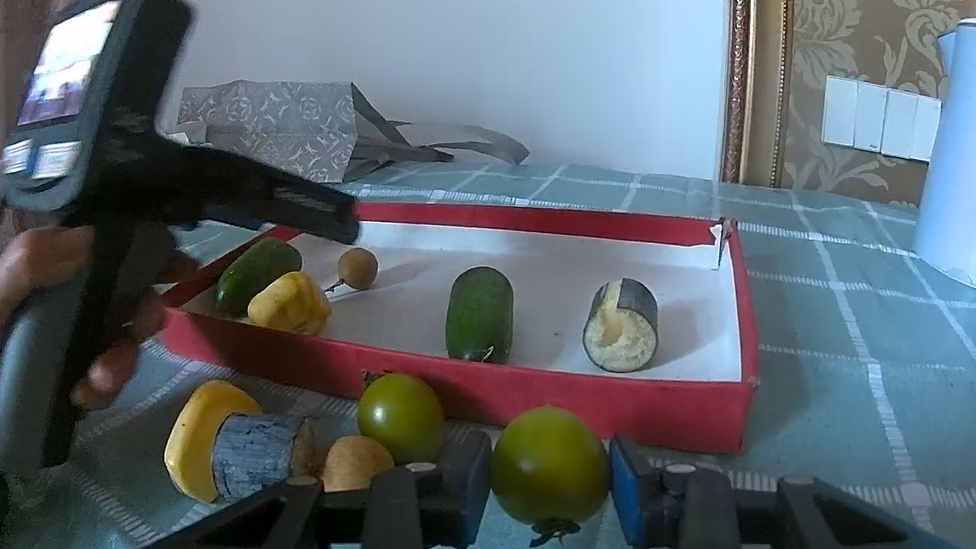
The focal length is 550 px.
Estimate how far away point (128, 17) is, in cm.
12.0
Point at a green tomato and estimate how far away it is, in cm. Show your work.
Pixel: (402, 413)
Opposite edges: (357, 418), (444, 418)
Size in the image = 444 − 357 = 87 px
Real size ≈ 3.3 cm
Distance from the camera = focal length × real size / size in the image = 550 × 3.3 / 87 = 20.9 cm
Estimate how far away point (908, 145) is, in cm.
59.7
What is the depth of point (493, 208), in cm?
39.0
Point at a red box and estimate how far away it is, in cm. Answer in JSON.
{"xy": [691, 413], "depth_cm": 20.0}
